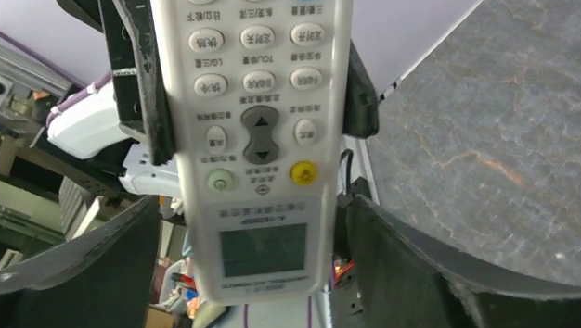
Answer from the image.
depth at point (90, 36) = 0.677 m
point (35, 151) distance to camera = 0.436 m
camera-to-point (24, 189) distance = 4.289 m
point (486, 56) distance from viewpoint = 0.521 m
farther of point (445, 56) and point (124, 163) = point (445, 56)
